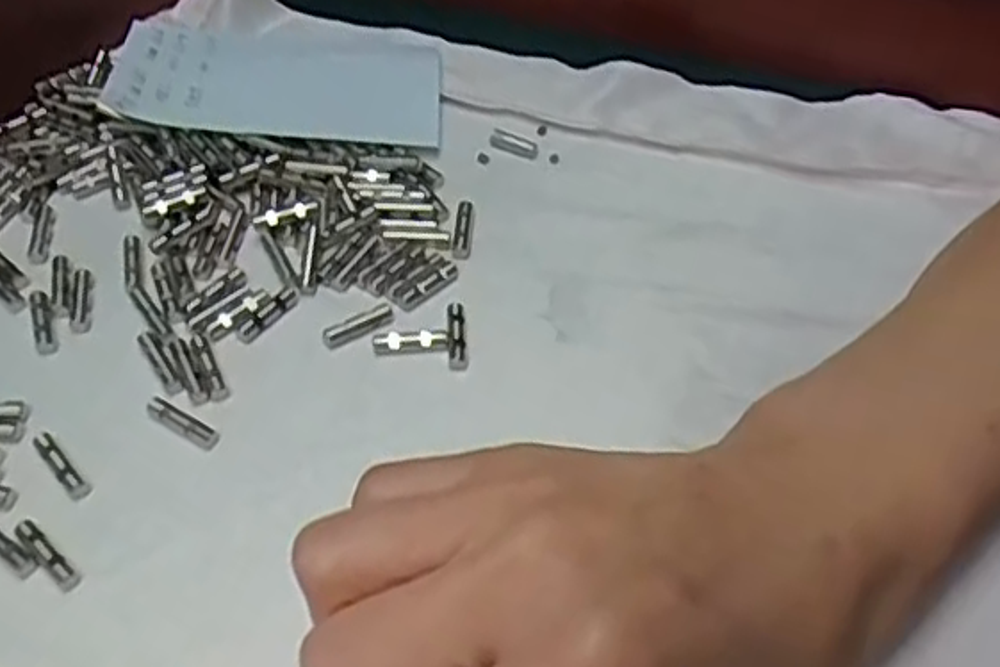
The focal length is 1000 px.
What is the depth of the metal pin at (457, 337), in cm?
26.9
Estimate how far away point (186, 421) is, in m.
0.249
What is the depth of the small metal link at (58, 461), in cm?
24.2
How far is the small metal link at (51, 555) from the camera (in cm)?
22.8
